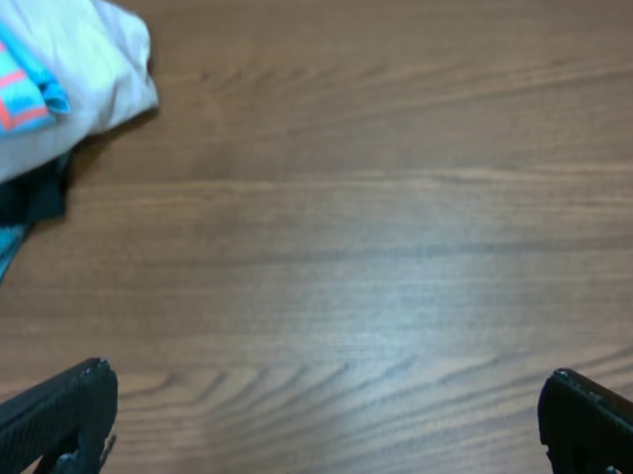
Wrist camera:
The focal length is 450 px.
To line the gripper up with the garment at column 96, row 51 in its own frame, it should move 19.3 centimeters left and 4.0 centimeters up.
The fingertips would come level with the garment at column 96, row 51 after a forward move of 32.0 centimeters.
